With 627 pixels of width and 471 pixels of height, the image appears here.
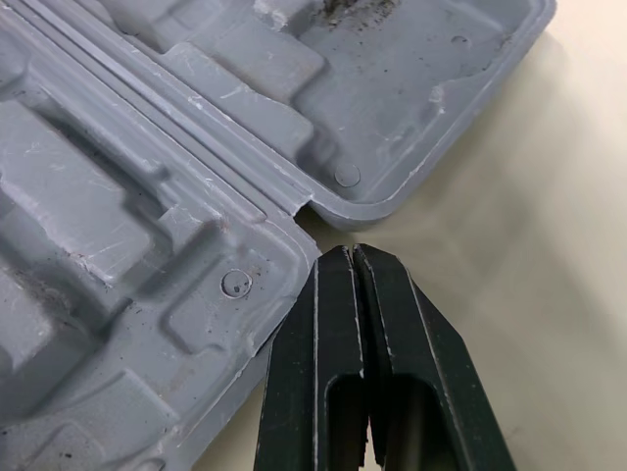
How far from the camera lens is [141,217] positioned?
9.8 cm

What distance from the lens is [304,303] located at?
0.232 feet

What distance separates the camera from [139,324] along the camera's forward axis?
98 mm

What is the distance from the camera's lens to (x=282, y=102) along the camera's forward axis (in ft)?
0.38

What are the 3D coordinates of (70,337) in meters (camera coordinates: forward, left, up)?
(0.090, 0.057, -0.025)

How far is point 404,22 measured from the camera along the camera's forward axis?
0.453 ft

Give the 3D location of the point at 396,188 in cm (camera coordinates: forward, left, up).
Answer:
(10.2, -2.3, 1.2)

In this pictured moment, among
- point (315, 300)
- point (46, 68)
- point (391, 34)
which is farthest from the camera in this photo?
point (391, 34)

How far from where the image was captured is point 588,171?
126mm

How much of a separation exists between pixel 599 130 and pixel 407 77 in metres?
0.07

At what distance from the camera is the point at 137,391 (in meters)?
0.09

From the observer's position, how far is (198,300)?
0.10 meters

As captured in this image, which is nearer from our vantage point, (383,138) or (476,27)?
(383,138)

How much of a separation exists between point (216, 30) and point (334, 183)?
6.9cm

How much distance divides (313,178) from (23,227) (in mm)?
81

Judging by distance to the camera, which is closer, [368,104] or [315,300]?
[315,300]

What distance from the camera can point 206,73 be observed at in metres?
0.12

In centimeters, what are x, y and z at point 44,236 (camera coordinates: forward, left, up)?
(10.2, 7.1, -0.1)

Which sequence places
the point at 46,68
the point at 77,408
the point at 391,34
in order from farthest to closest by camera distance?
1. the point at 391,34
2. the point at 46,68
3. the point at 77,408

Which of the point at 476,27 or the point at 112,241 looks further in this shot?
the point at 476,27

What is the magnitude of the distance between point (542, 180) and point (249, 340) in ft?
0.34

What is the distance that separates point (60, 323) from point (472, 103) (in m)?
0.12
